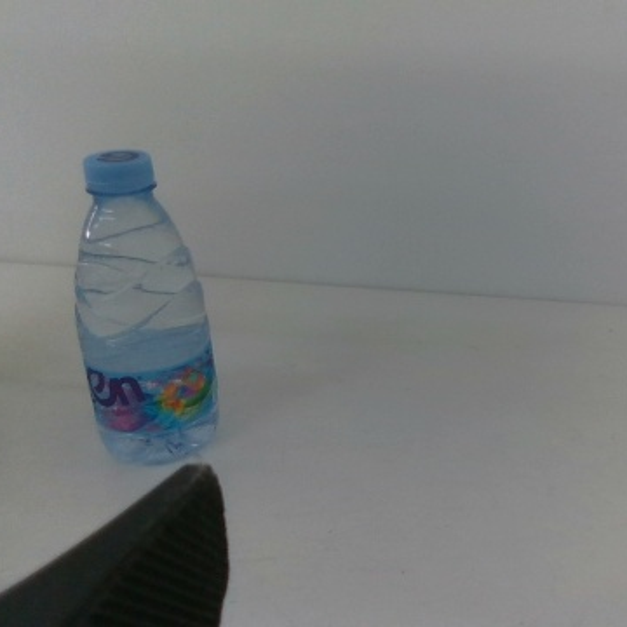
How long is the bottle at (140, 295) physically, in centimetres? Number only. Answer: 16.8
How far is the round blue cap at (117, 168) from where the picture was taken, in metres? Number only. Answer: 0.381
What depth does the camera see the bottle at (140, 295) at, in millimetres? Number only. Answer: 396
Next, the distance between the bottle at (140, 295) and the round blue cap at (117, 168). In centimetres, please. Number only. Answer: 6.3
